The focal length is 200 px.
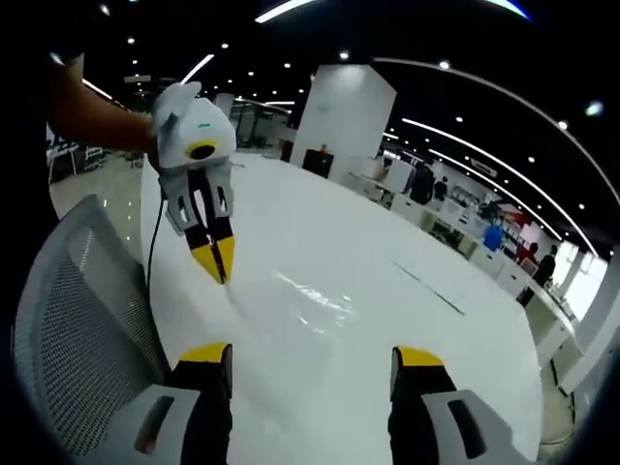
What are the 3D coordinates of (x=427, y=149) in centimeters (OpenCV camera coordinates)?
(289.2, -241.4, 398.7)

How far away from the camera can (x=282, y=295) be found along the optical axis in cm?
33.5

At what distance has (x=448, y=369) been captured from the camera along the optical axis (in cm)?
26.2

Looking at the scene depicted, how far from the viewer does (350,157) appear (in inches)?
102.15

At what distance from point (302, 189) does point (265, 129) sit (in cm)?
475.3

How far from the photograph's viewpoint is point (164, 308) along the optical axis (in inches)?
9.07

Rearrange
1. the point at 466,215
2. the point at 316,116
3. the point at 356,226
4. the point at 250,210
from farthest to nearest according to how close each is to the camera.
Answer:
the point at 316,116
the point at 466,215
the point at 356,226
the point at 250,210

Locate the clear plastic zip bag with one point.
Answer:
(315, 295)

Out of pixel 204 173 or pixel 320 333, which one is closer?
pixel 204 173

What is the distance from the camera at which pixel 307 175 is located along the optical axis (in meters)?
1.364

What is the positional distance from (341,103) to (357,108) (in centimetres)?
25.1

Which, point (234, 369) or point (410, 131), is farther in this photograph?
point (410, 131)

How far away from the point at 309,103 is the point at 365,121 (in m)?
0.858

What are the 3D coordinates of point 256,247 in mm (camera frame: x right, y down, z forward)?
(-114, -2, 436)

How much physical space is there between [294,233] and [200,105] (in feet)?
1.408

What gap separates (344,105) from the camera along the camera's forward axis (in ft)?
7.630

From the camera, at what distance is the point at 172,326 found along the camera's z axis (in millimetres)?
214

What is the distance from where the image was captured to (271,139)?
15.520 ft
